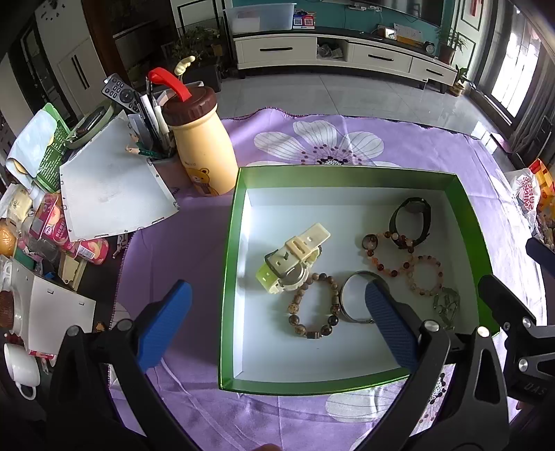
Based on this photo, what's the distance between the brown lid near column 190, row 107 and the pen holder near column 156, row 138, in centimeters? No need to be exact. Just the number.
12

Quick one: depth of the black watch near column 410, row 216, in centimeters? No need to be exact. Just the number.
25

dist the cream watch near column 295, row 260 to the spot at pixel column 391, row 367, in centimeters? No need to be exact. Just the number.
17

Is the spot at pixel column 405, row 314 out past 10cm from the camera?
No.

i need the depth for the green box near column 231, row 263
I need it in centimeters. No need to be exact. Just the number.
18

